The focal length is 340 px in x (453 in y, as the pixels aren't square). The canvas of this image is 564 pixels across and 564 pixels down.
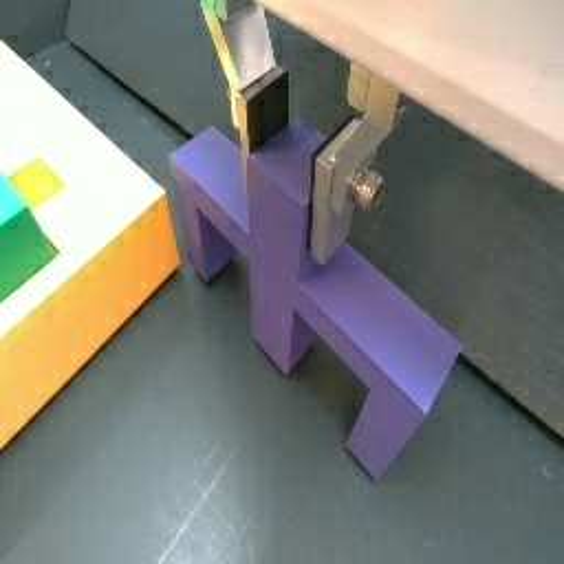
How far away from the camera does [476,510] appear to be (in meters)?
0.177

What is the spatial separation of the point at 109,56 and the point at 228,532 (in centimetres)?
35.0

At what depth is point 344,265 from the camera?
6.20 inches

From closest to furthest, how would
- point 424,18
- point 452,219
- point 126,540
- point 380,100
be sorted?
point 424,18, point 380,100, point 126,540, point 452,219

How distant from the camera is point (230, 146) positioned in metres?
0.194

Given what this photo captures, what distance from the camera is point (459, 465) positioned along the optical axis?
187 mm

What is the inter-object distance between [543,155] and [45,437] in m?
0.230

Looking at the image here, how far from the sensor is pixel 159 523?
0.170 metres

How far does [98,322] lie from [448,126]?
8.91 inches

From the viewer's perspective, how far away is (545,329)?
18.9 cm

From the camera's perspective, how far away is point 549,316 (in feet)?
0.616

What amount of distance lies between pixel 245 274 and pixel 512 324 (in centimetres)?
16.6

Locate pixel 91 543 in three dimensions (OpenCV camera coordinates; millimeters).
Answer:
(-89, 95, 165)

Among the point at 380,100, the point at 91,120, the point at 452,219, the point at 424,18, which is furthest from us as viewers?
the point at 91,120

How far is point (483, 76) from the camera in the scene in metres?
0.061

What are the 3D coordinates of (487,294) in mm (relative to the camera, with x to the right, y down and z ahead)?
(125, 6, 201)

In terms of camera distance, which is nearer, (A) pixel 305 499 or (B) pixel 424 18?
(B) pixel 424 18

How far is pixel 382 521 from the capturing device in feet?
0.569

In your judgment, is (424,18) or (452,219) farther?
(452,219)

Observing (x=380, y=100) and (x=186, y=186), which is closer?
(x=380, y=100)

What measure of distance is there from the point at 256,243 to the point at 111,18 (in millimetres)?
302

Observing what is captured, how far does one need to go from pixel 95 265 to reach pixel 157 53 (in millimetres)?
201

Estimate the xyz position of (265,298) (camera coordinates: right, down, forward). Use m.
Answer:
(-0.005, 0.007, 0.179)
